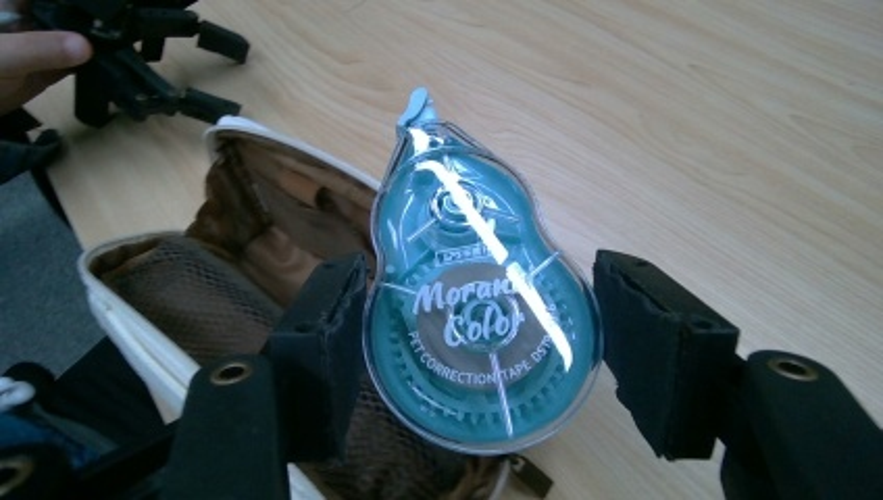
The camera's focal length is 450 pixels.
(1) Is the teal correction tape dispenser's width bigger than 19mm?
Solution: Yes.
(2) What distance separates the teal correction tape dispenser from the camera (mm)?
Solution: 77mm.
(3) Please estimate the real-world length of the teal correction tape dispenser, taking its longest visible dimension. (Unit: mm)
Solution: 57mm.
